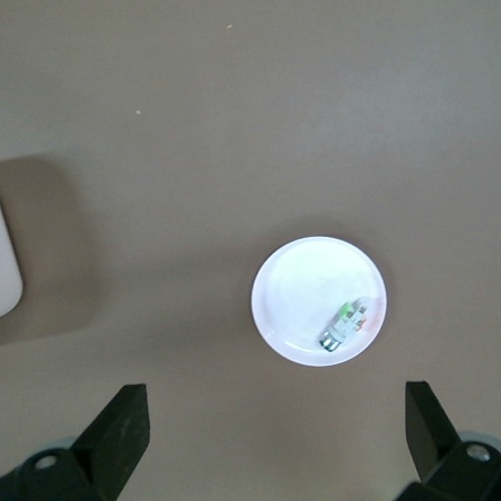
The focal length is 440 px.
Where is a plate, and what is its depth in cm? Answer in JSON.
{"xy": [317, 274], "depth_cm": 60.4}
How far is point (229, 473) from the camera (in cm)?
66.0
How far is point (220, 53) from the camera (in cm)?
57.4
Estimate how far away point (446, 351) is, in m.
0.621
